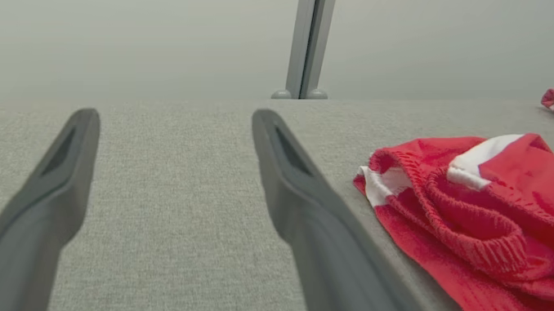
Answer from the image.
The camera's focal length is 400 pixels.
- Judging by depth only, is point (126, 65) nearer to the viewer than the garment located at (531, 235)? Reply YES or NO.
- NO.
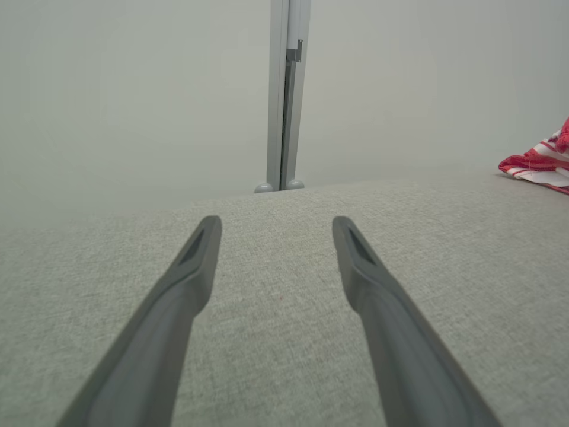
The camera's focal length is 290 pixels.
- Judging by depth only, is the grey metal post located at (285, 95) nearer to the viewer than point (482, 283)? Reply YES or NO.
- NO.
